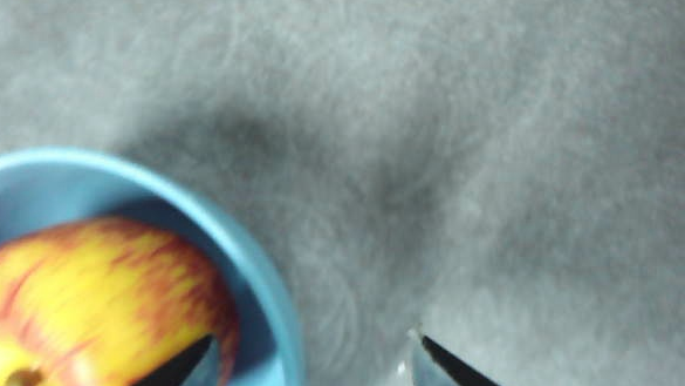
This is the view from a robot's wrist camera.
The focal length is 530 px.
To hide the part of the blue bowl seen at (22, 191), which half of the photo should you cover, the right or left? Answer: left
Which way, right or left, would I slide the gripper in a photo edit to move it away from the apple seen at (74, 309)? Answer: right
